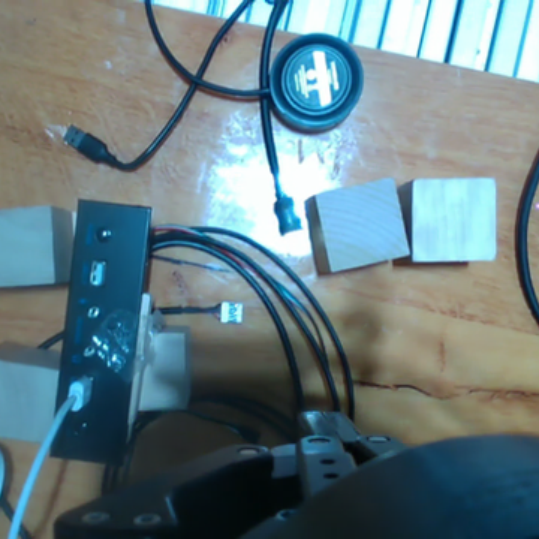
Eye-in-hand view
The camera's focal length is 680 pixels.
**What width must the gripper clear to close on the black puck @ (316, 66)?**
58mm

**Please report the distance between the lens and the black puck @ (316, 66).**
434mm

